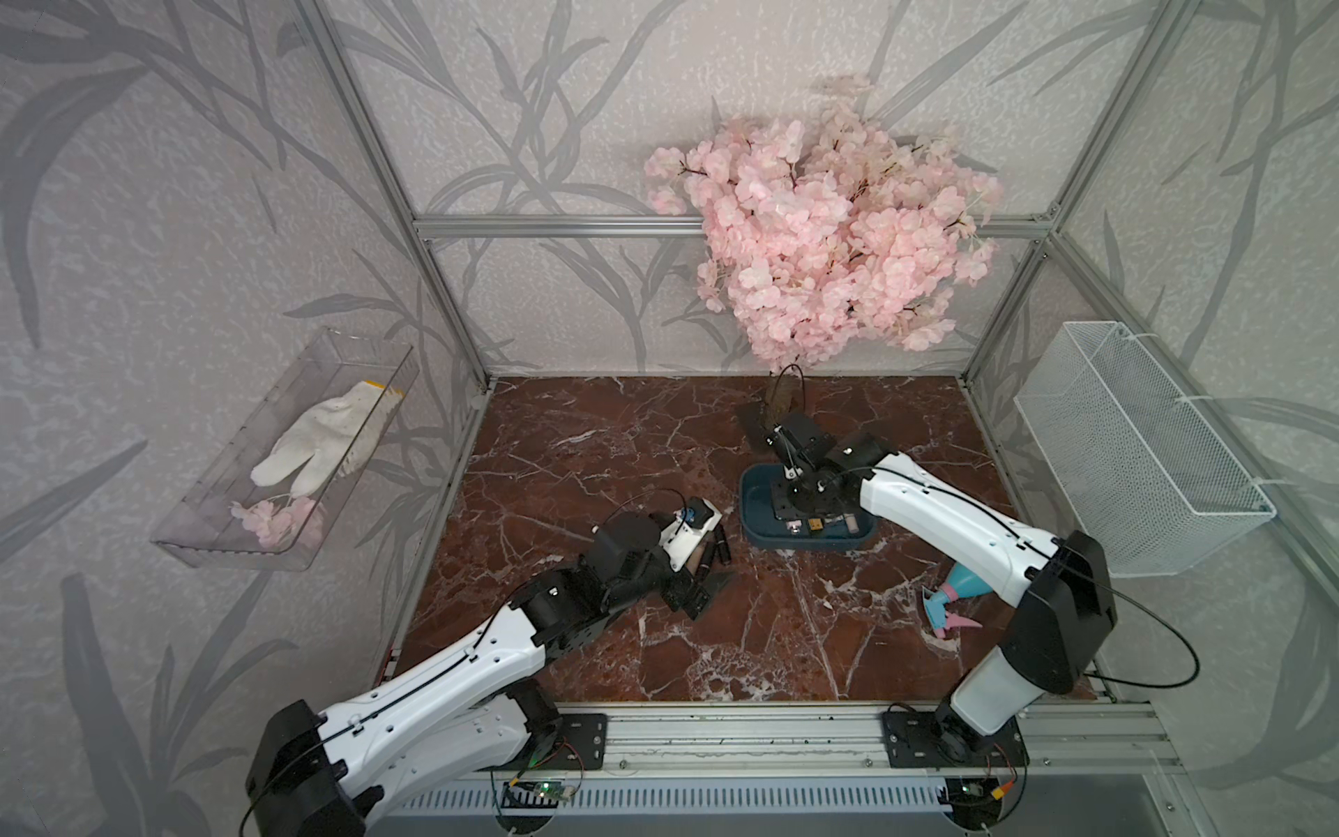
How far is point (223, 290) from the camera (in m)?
0.610
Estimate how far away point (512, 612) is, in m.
0.524
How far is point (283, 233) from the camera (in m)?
0.696
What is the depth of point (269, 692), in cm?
67.1
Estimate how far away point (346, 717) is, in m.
0.427
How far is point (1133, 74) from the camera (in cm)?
76.9
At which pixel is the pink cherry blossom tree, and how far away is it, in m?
(827, 227), 0.610 m
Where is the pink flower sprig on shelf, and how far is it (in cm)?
(301, 523), 56.9 cm
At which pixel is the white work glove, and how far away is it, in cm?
(330, 437), 68.9 cm
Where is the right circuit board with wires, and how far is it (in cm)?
(972, 802), 71.7 cm
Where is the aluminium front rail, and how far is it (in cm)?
(1090, 739), 76.8 cm
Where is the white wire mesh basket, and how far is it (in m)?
(1162, 480), 0.615 m
